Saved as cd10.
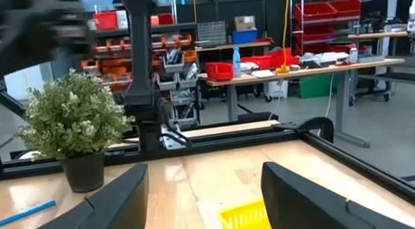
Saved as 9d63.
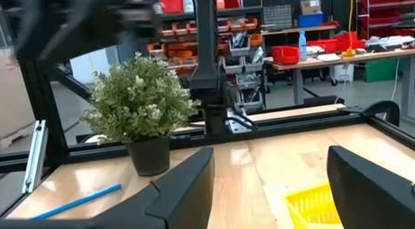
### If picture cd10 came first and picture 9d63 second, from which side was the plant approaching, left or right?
Left

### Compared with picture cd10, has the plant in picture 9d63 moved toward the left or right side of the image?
Right

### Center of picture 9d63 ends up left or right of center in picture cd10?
Left

